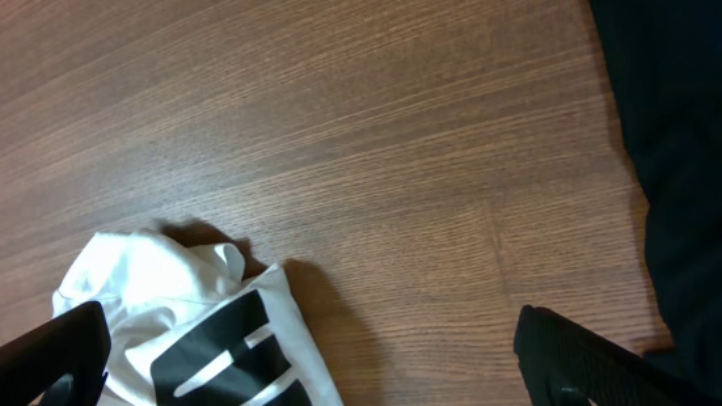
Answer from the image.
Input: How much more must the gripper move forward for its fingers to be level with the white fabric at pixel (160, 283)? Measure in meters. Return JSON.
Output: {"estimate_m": 0.160}
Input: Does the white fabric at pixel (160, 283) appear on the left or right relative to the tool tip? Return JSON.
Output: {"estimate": "left"}
